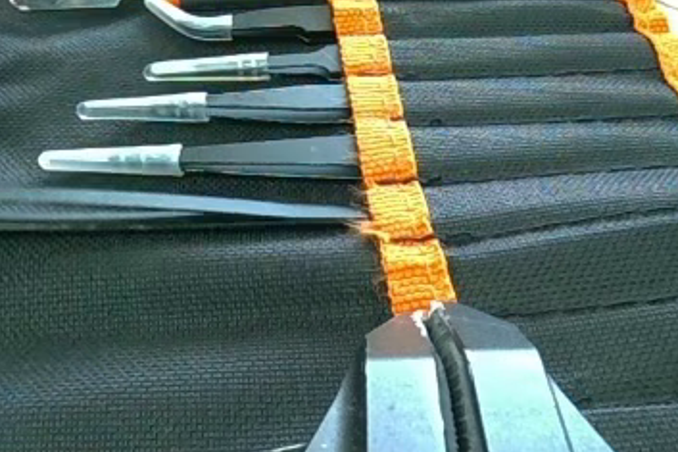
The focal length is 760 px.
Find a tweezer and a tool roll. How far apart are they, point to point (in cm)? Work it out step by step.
Tweezer: pixel (304, 158), depth ≈ 14.5 cm
Tool roll: pixel (556, 177), depth ≈ 14.1 cm
Difference across the image ≈ 4.8 cm
Depth difference = 14.5 − 14.1 = 0.4 cm
Total distance = √(difference across the image² + depth difference²) = √(4.8² + 0.4²) = 4.8 cm
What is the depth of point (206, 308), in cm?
12.5
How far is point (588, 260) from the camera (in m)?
0.125
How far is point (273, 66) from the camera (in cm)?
16.6
